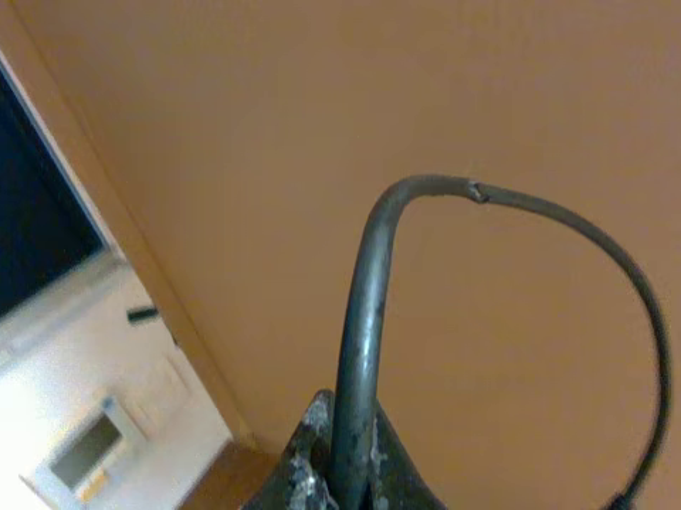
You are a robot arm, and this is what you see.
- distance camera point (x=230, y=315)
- 623mm
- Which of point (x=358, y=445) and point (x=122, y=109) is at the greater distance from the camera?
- point (x=122, y=109)
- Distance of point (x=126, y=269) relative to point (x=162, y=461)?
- 297mm
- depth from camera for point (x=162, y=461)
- 700mm
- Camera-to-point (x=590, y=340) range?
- 368mm
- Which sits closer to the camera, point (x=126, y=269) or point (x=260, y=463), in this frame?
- point (x=126, y=269)
